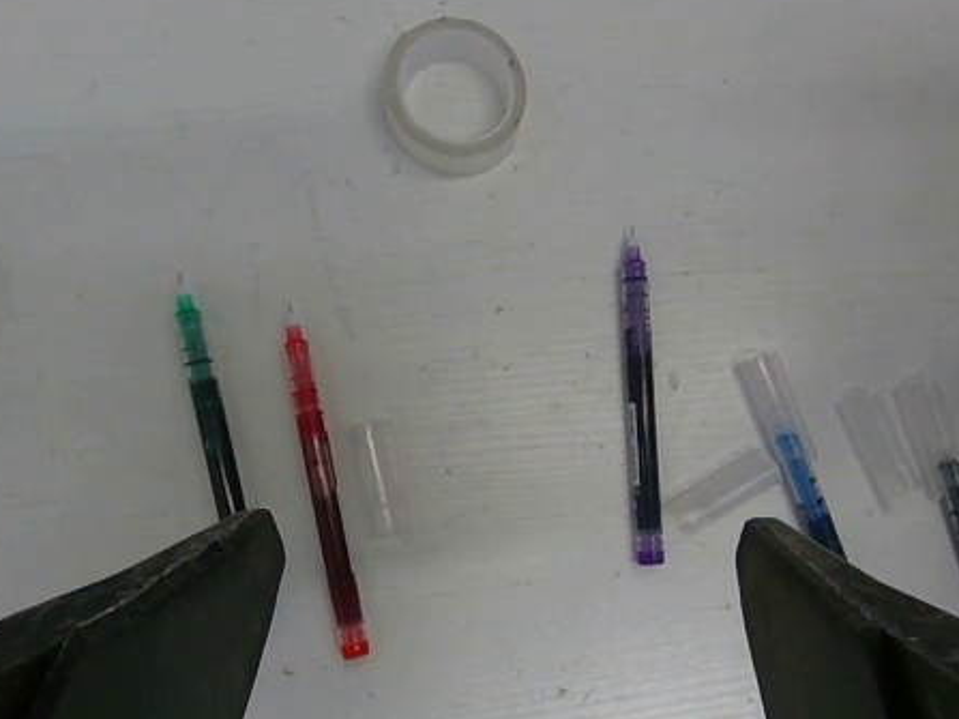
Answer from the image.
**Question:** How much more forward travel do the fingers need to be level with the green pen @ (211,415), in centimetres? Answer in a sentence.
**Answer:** The forward offset of the green pen @ (211,415) from the gripper's fingertips along the gripper's pointing direction is 10.4 cm.

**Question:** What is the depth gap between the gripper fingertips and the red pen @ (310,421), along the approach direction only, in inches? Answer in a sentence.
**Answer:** Projected onto the approach axis, the distance from the fingertips to the red pen @ (310,421) comes to 4.1 in.

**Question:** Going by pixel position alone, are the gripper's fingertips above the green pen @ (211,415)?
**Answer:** No.

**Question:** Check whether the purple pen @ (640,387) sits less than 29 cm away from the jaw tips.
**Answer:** Yes

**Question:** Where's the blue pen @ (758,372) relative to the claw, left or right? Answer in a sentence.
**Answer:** Horizontally, the blue pen @ (758,372) is offset from the gripper to the right.

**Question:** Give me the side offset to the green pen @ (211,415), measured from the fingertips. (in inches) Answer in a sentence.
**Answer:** Measured sideways from the fingers, the position of the green pen @ (211,415) is 4.1 in left.

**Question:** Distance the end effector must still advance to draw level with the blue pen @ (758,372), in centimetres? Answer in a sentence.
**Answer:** To be level with the blue pen @ (758,372), the gripper must still advance 13.8 cm.

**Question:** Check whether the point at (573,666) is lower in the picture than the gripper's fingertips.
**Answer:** Yes.

